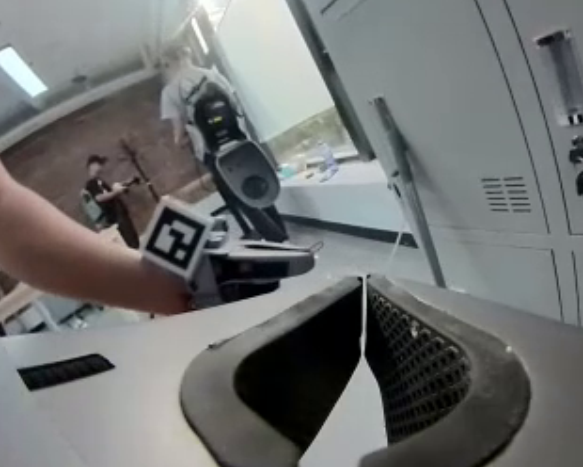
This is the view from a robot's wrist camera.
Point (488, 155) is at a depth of 314mm.
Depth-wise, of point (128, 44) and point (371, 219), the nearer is point (371, 219).
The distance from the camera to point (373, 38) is 339mm.
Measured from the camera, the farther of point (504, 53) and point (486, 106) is point (486, 106).
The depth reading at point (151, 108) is 3976mm.
